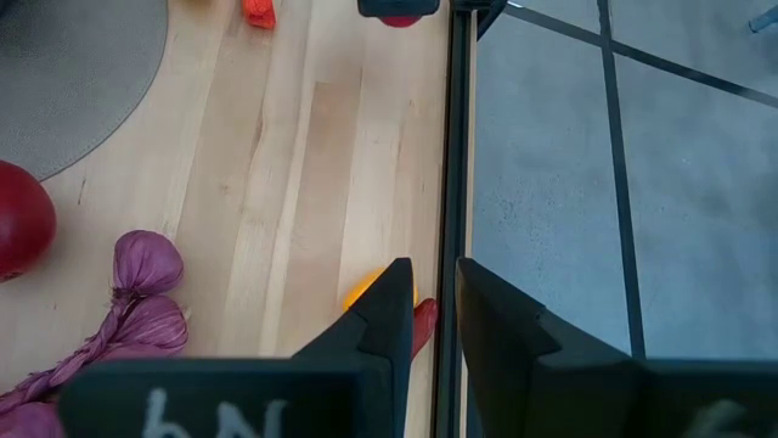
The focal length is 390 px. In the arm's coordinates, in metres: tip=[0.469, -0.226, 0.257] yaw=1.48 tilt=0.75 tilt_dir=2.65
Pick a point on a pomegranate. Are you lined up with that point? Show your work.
Pomegranate: at (28, 217)
Where the gripper would land if lowered vertically: (299, 326)
Offset right in the image ≈ -0.185 m
Offset up in the image ≈ 0.060 m
Image right, in the arm's axes = (cos(yaw), sin(yaw)) = (cos(1.48), sin(1.48)) = (0.091, 0.996)
Image up, in the arm's axes = (-sin(yaw), cos(yaw)) = (-0.996, 0.091)
Move = offset right × image right + offset up × image up = -0.185 × (0.091, 0.996) + 0.060 × (-0.996, 0.091) = (-0.077, -0.179) m
New position = tip + move = (0.469, -0.226) + (-0.077, -0.179) = (0.392, -0.405) m
Length of the move = √((-0.077)² + (-0.179)²) = 0.195 m
Lined up (within 0.02 m)? 0.195 ≥ 0.02, so no
